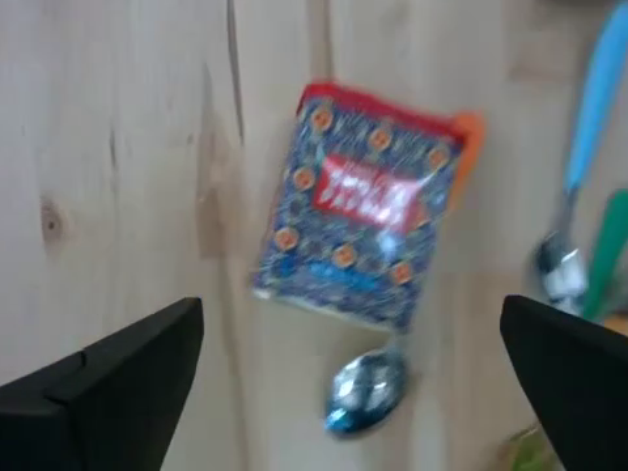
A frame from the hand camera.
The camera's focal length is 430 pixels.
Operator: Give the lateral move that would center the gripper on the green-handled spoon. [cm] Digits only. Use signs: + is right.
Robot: 15.2
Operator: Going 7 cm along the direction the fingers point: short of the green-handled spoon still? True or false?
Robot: True
